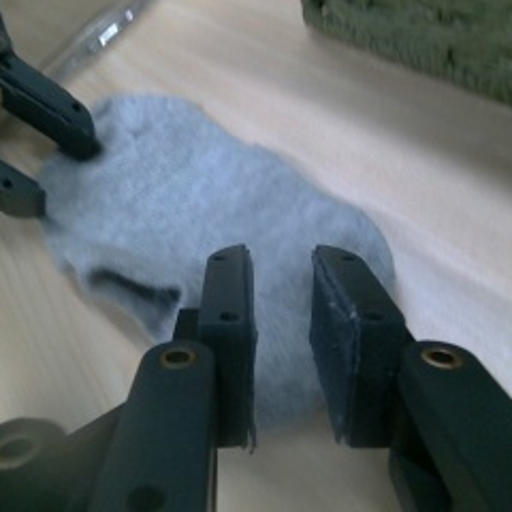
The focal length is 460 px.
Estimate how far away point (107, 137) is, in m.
0.18
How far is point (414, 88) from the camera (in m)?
0.14
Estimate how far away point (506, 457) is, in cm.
4.9
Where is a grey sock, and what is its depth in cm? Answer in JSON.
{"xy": [186, 193], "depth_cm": 15.3}
